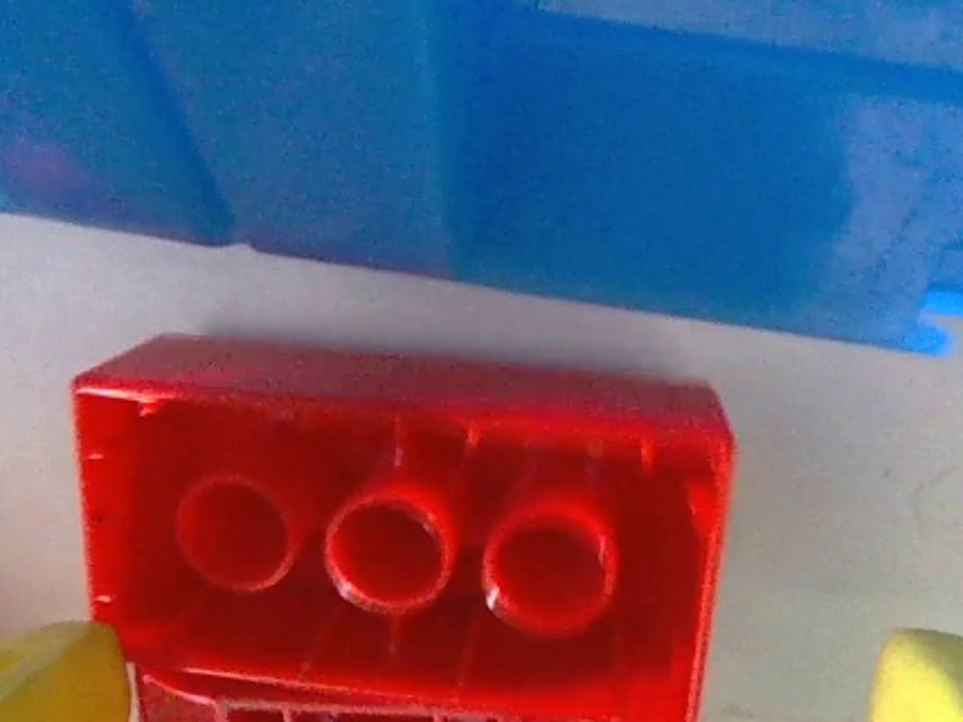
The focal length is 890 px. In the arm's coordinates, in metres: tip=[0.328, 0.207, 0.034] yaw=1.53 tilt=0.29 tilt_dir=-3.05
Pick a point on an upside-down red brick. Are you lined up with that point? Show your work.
Upside-down red brick: at (408, 534)
Spot straight below the gripper: (503, 669)
Error right in the picture ≈ -0.011 m
Error up in the picture ≈ 0.015 m
Picture right, in the arm's axes = (cos(yaw), sin(yaw)) = (cos(1.53), sin(1.53)) = (0.041, 0.999)
Picture up, in the arm's axes = (-sin(yaw), cos(yaw)) = (-0.999, 0.041)
Move = error right × picture right + error up × picture up = -0.011 × (0.041, 0.999) + 0.015 × (-0.999, 0.041) = (-0.015, -0.010) m
Goal = tip + move = (0.328, 0.207) + (-0.015, -0.010) = (0.313, 0.197) m
Length of the move = √((-0.015)² + (-0.010)²) = 0.018 m
Lined up (within 0.02 m)? 0.018 < 0.02, so yes
